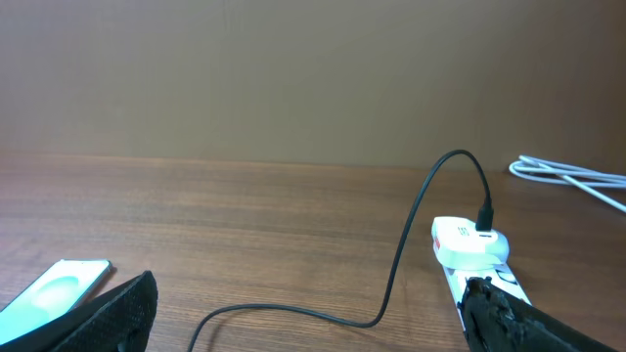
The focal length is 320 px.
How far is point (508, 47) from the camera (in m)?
0.522
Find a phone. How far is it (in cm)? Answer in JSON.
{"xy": [70, 279], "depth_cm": 34.4}
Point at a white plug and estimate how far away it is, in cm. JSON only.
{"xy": [470, 249], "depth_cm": 32.4}
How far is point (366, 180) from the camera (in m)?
0.581
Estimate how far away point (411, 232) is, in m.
0.437
